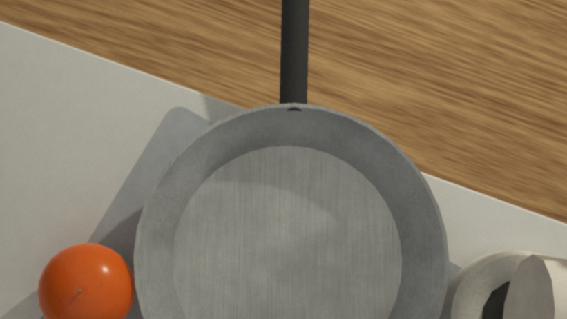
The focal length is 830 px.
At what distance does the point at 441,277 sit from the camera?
637mm

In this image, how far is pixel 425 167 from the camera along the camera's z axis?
133.5 centimetres

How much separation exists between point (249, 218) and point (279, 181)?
39mm

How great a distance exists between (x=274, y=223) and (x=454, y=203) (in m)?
0.152

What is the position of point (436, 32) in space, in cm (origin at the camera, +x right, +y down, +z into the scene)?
(25.4, -21.0, 137.0)

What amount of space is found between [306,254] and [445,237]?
11.1 centimetres

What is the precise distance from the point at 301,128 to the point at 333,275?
0.397 feet

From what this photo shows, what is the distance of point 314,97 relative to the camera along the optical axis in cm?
133.4

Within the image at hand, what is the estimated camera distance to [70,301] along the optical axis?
0.588m

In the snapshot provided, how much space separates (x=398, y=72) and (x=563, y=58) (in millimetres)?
285

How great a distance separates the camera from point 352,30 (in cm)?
135.6

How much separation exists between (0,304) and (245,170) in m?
0.218

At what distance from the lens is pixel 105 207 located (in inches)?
26.11

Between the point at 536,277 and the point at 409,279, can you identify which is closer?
the point at 536,277

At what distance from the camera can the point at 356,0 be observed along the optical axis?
1.364 metres

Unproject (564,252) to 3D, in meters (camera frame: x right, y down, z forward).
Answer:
(0.235, 0.078, 0.694)

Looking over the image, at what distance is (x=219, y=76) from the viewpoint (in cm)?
132.4

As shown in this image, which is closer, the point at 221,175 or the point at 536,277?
the point at 536,277

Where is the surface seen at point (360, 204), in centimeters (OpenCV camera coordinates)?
(6.3, 3.6, 67.9)

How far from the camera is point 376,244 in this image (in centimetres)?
67.5
